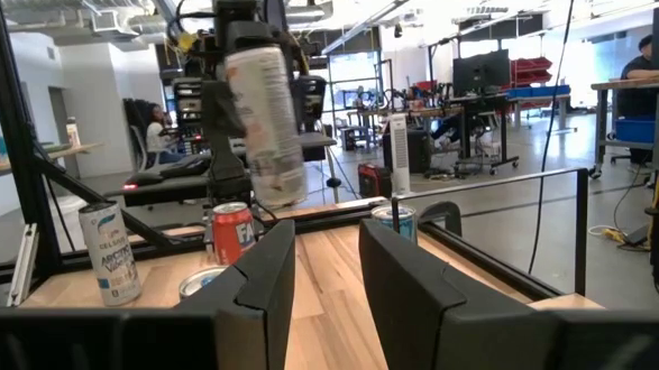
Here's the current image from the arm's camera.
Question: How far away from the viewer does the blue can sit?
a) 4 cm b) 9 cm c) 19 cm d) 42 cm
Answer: d

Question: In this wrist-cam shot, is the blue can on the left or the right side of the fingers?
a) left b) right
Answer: b

